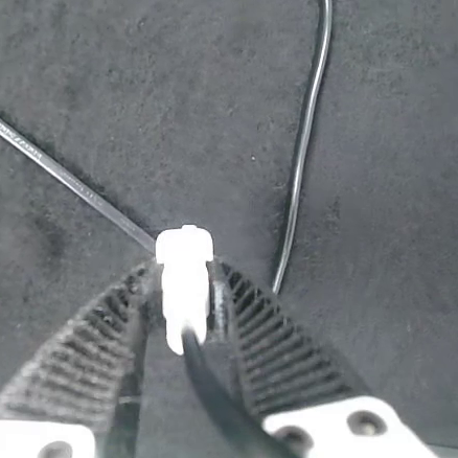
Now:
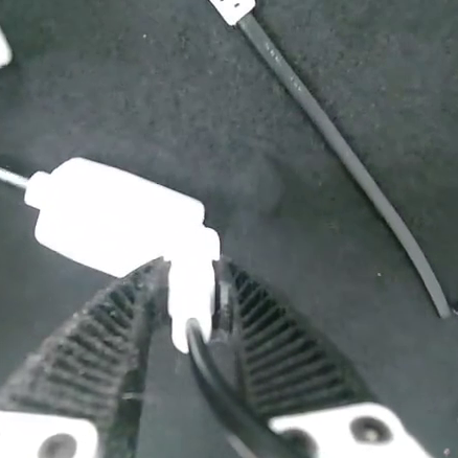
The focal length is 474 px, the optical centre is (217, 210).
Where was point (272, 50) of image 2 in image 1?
[3, 125]
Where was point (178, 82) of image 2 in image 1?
out of view
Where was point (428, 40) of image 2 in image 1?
[134, 93]
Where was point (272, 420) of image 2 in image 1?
on the gripper
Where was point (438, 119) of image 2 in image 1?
[167, 155]
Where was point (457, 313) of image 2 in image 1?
hidden
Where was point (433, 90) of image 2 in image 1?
[154, 132]
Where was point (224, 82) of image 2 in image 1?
out of view
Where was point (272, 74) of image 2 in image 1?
[12, 146]
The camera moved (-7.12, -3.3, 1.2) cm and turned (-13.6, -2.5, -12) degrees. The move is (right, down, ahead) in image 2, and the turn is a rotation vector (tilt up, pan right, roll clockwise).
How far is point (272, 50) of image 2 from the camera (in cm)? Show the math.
Match in image 1: (3, 125)
Lens distortion: small
With the camera's turn undone = (3, 125) rotated by (13.6, 2.5, 12) degrees = (46, -40)
Parallax in x = 46 - 272 = -226 px
Pixels from centre = 46 - 217 = -171 px
Depth = (focal length * move right - pixels from centre * move ahead) / parallax = (474 * (-7.12) - (-171) * 1.2) / (-226) = (-3374.88 - (-205.2)) / (-226) = -3169.68 / (-226) = 14.0 cm
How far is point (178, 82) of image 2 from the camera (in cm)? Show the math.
Match in image 1: out of view, so can't triangulate
Estimated depth ≈ 14.8 cm
